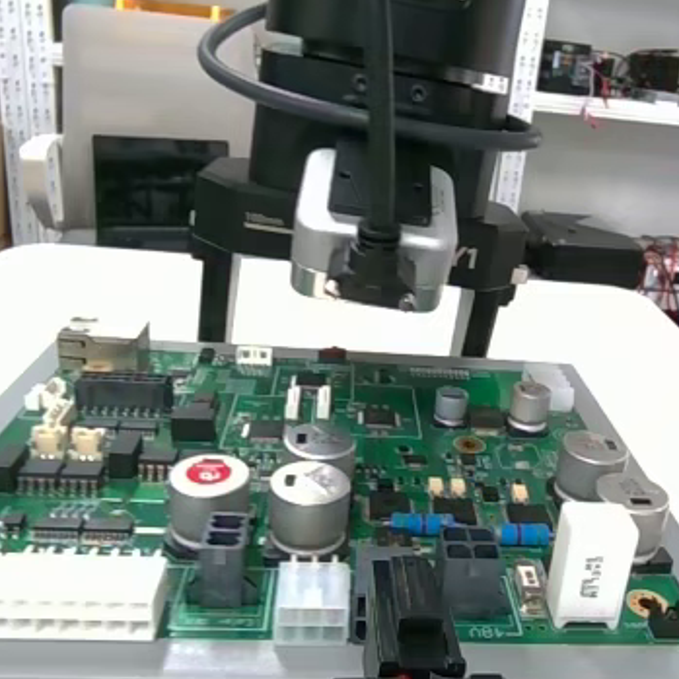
After a quarter turn clockwise, is the white block near (590, 563) below or above the white connector near (306, 602)?
below
After a left-right flip of the image, is the white block near (590, 563) to the right or left of the white connector near (306, 602)?
left
